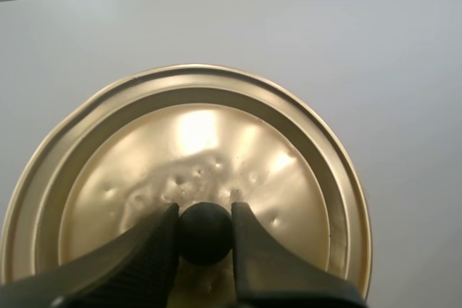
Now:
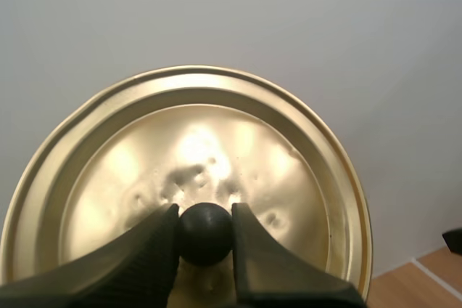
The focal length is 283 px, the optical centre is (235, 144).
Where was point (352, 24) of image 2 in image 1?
[414, 157]
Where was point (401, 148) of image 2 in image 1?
out of view
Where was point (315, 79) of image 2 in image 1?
[382, 204]
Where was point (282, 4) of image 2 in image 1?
[348, 143]
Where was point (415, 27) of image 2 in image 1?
out of view
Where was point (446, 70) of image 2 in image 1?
out of view
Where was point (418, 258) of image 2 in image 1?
out of view
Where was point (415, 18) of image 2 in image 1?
out of view
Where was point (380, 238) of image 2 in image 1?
out of view
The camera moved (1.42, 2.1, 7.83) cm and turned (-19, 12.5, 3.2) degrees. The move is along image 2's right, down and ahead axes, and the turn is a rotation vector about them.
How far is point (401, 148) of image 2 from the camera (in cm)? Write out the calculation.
In image 1: out of view, so can't triangulate
Estimated depth ≈ 47.1 cm
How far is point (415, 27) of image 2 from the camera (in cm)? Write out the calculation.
In image 1: out of view, so can't triangulate
Estimated depth ≈ 39.9 cm
